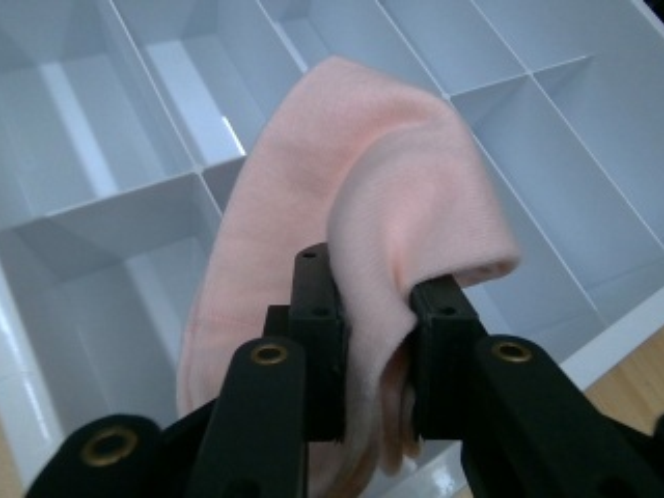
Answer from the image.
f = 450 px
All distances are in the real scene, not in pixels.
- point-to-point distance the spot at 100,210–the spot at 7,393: 7.3 cm.
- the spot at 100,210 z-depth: 15.1 cm.
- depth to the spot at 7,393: 9.2 cm.
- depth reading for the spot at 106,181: 20.2 cm.
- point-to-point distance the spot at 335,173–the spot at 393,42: 15.0 cm.
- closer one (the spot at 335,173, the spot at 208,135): The spot at 335,173.
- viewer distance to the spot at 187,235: 19.8 cm.
